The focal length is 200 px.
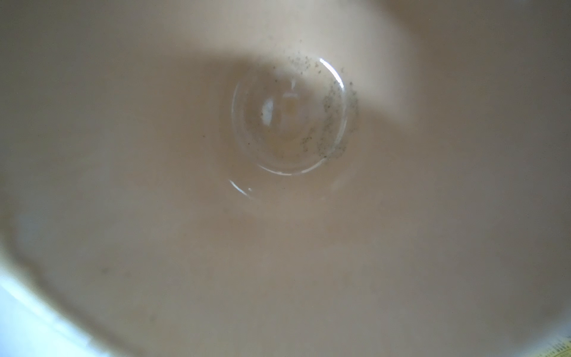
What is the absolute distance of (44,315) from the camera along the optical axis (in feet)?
0.124

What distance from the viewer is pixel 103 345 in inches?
1.52

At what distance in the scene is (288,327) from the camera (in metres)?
0.068

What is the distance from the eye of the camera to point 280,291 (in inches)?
2.20

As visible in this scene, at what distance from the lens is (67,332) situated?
38 millimetres

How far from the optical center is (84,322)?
0.130ft

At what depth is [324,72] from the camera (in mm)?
88

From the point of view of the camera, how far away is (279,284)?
0.057 meters
